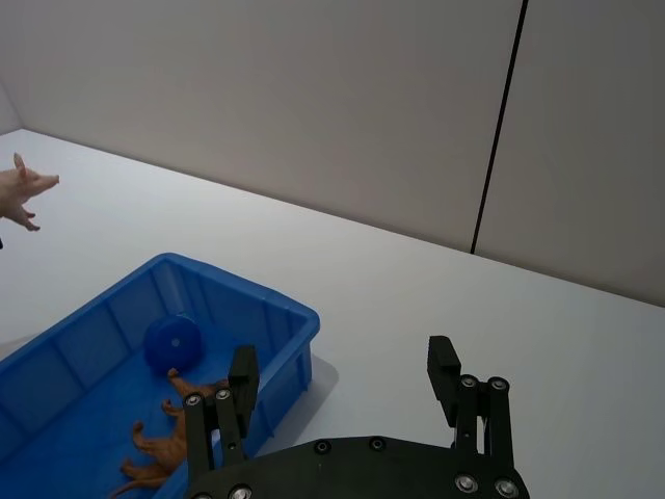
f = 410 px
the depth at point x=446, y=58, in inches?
15 inches
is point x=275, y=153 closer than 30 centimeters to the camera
no
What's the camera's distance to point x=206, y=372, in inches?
14 inches
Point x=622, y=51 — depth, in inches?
13 inches
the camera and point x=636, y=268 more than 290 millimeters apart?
yes
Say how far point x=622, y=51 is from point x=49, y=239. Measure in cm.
66 centimeters
